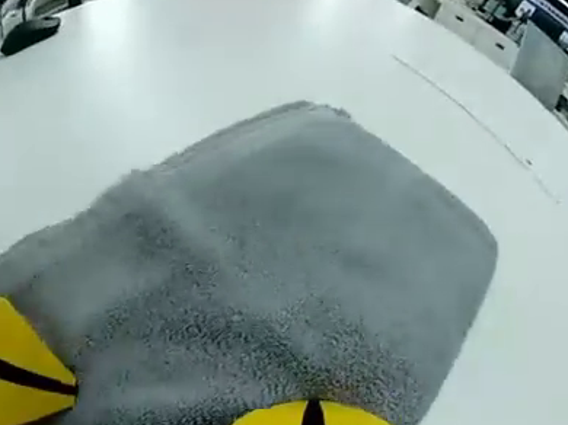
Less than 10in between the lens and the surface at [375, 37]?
No.
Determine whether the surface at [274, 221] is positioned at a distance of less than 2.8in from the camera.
No.
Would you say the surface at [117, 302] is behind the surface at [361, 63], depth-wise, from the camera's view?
No.
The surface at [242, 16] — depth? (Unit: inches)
13.8
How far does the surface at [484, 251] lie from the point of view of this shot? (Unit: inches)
6.7
